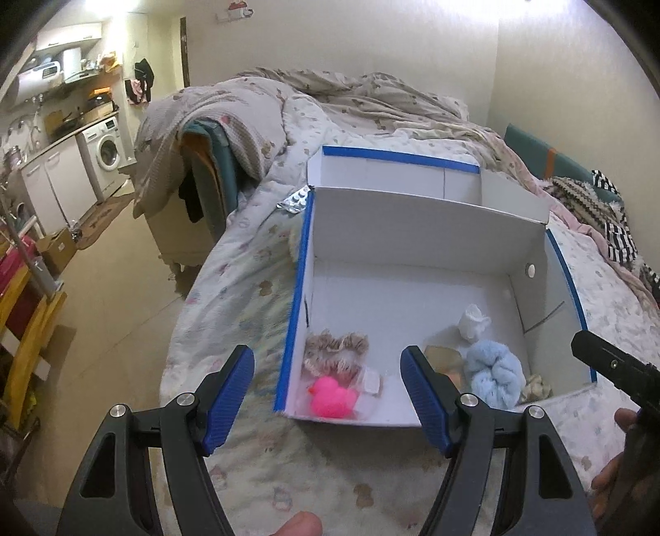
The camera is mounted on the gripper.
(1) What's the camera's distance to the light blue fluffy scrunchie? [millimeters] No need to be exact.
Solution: 219 millimeters
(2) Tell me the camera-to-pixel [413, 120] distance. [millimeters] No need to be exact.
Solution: 1065 millimeters
